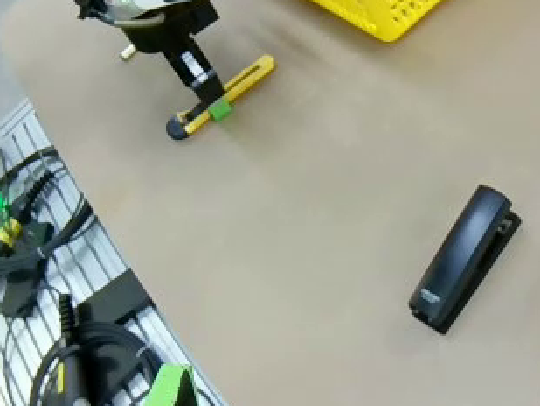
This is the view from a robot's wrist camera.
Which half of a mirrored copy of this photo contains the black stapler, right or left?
left

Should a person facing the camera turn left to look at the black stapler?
yes

